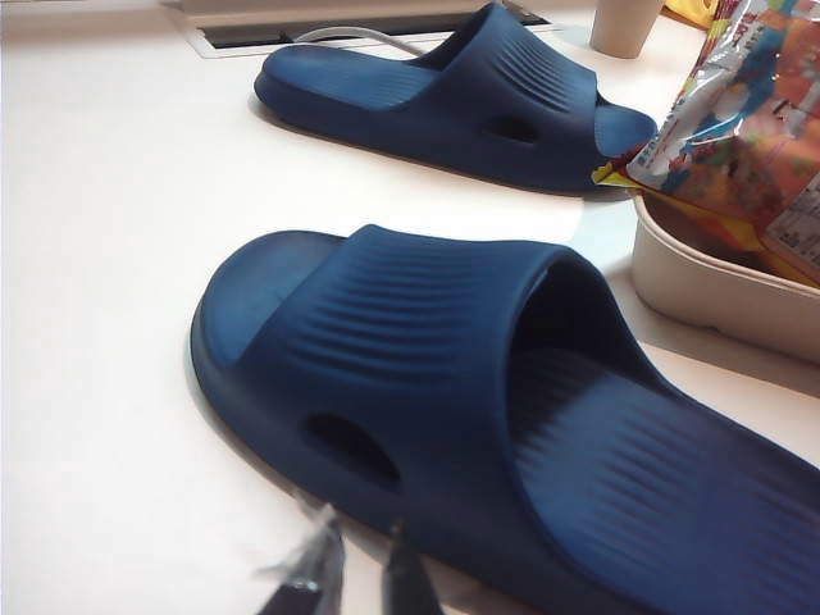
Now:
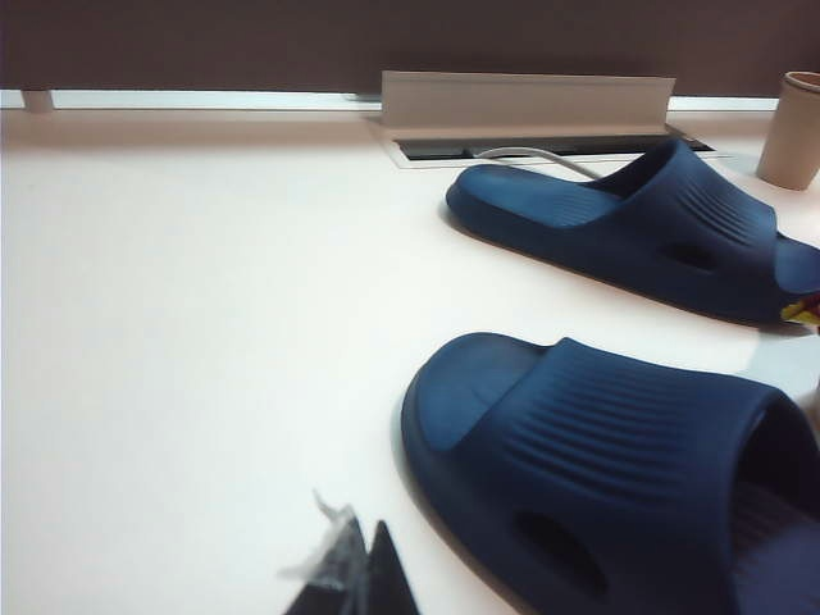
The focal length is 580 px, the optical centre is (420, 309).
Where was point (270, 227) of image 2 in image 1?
[37, 137]
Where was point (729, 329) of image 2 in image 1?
[555, 202]
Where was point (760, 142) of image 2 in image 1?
[592, 12]
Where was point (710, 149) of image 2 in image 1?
[546, 22]
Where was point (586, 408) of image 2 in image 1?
[375, 294]
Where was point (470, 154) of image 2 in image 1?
[289, 38]
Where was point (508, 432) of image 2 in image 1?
[292, 333]
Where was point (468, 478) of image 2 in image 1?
[256, 389]
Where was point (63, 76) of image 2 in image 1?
out of view
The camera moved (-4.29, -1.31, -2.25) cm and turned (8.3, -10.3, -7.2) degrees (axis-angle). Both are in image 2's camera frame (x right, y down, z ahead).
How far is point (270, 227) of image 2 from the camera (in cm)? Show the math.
Match in image 1: (37, 137)
Lens distortion: small
With the camera's turn undone = (37, 137) rotated by (-8.3, 10.3, 7.2) degrees = (198, 202)
Shift in x = 198 − 270 = -72 px
Pixels from centre = 198 − 420 = -222 px
Depth = (focal length × move right − pixels from centre × move ahead) ÷ shift = (580 × (-4.29) − (-222) × (-2.25)) ÷ (-72) = (-2488.2 − 499.5) ÷ (-72) = -2987.7 ÷ (-72) = 41.5 cm
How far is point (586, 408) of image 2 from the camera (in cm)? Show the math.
Match in image 1: (375, 294)
Lens distortion: small
With the camera's turn undone = (375, 294) rotated by (-8.3, 10.3, 7.2) degrees = (476, 379)
Shift in x = 476 − 586 = -110 px
Pixels from centre = 476 − 420 = 56 px
Depth = (focal length × move right − pixels from centre × move ahead) ÷ shift = (580 × (-4.29) − 56 × (-2.25)) ÷ (-110) = (-2488.2 − (-126)) ÷ (-110) = -2362.2 ÷ (-110) = 21.5 cm
